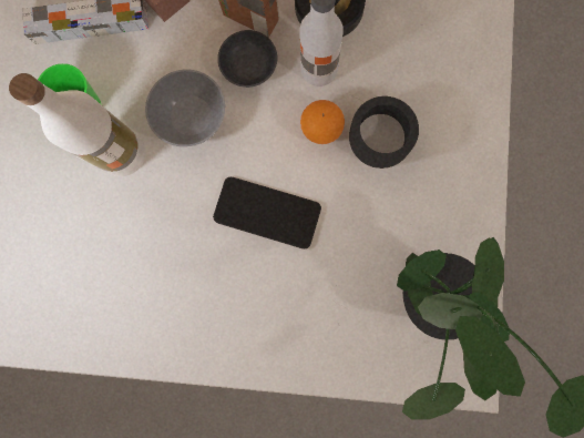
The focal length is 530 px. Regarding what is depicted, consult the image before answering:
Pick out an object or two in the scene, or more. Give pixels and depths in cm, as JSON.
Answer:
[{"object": "bowl", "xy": [185, 108], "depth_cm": 86.4}, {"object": "phone", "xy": [267, 212], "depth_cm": 83.7}]

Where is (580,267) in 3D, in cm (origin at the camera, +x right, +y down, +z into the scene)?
(86.4, 14.6, 158.8)

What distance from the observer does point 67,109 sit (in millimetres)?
629

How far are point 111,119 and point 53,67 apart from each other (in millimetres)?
163

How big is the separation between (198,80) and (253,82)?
8.6cm

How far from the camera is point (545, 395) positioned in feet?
5.09

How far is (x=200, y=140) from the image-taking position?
0.84m

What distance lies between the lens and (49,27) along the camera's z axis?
85.2cm

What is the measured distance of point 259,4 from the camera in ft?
2.55

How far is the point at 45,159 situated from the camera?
866 mm

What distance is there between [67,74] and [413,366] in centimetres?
69.0

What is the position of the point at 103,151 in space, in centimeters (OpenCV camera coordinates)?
(-25.4, -9.1, 72.3)

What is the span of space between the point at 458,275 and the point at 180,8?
615 millimetres

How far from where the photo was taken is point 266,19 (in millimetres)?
817

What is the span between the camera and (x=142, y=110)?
870 mm
